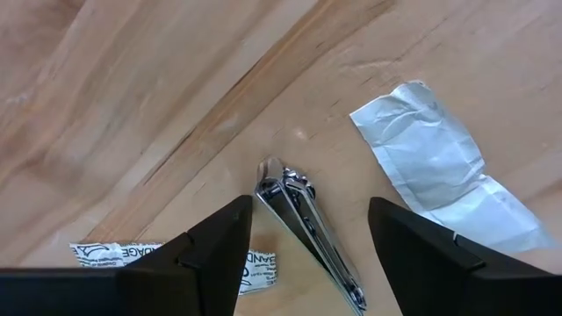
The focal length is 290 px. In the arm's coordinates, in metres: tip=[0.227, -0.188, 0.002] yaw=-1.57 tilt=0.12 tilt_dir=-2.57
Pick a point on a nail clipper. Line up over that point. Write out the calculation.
Nail clipper: pixel (307, 233)
Where the gripper would land: (309, 209)
Error right in the image ≈ -0.001 m
Error up in the image ≈ -0.004 m
Image right, in the arm's axes = (cos(yaw), sin(yaw)) = (cos(-1.57), sin(-1.57)) = (0.001, -1.000)
Image up, in the arm's axes = (-sin(yaw), cos(yaw)) = (1.000, 0.001)
Move = error right × image right + error up × image up = -0.001 × (0.001, -1.000) + (-0.004) × (1.000, 0.001) = (-0.004, 0.001) m
New position = tip + move = (0.227, -0.188) + (-0.004, 0.001) = (0.223, -0.187) m
Length of the move = √((-0.004)² + 0.001²) = 0.004 m
Lined up to begin with (within 0.02 m)? 0.004 < 0.02, so yes
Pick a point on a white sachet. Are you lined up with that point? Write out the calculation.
White sachet: pixel (439, 172)
Where the gripper would land: (309, 209)
Error right in the image ≈ 0.043 m
Error up in the image ≈ 0.019 m
Image right, in the arm's axes = (cos(yaw), sin(yaw)) = (cos(-1.57), sin(-1.57)) = (0.001, -1.000)
Image up, in the arm's axes = (-sin(yaw), cos(yaw)) = (1.000, 0.001)
Move = error right × image right + error up × image up = 0.043 × (0.001, -1.000) + 0.019 × (1.000, 0.001) = (0.019, -0.043) m
New position = tip + move = (0.227, -0.188) + (0.019, -0.043) = (0.246, -0.231) m
Length of the move = √(0.019² + (-0.043)²) = 0.047 m
Lined up (within 0.02 m)? 0.047 ≥ 0.02, so no
